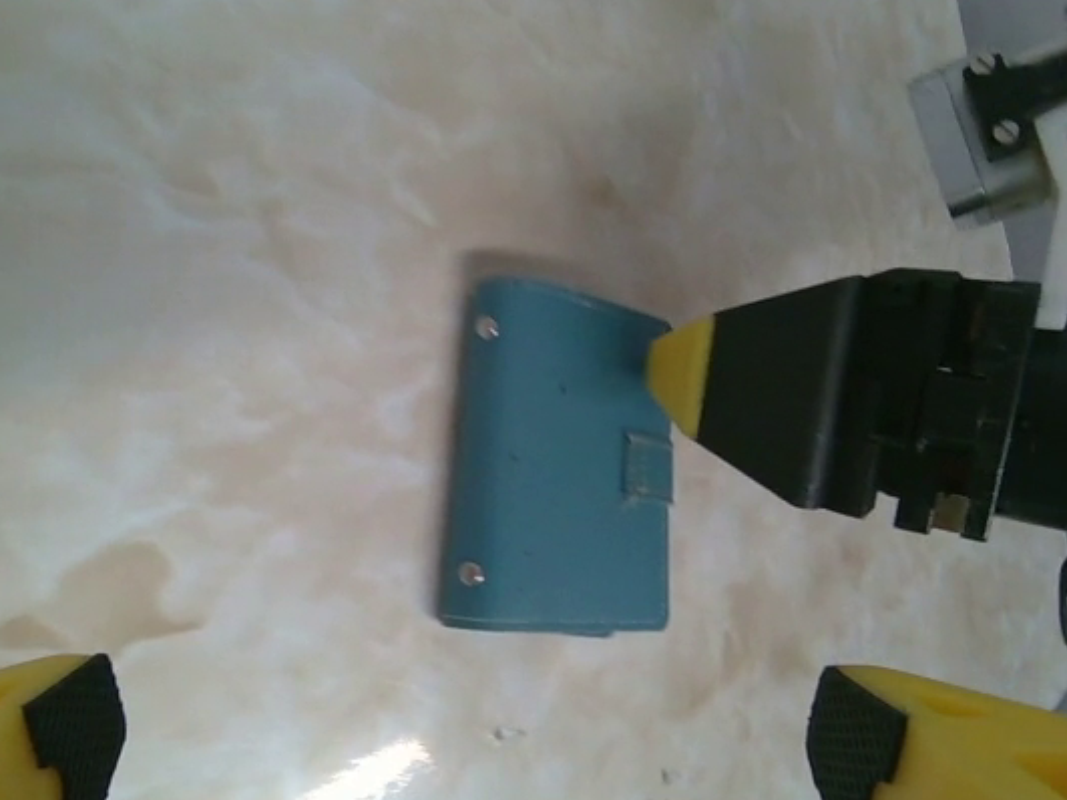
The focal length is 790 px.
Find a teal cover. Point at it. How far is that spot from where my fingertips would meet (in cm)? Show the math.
Where the fingertips would meet: at (465, 699), depth ≈ 9.4 cm
Teal cover: at (563, 449), depth ≈ 24.1 cm
Forward = object depth - fingertip depth = 24.1 - 9.4 = 14.7 cm
Right of the fingertips ≈ 3.1 cm
Down from the fingertips ≈ -2.3 cm
Total distance = √(forward² + right² + down²) = √(14.7² + 3.1² + (-2.3)²) = 15.2 cm
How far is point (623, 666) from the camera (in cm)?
27.8
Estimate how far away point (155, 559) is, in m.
0.190
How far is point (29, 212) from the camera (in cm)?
18.0
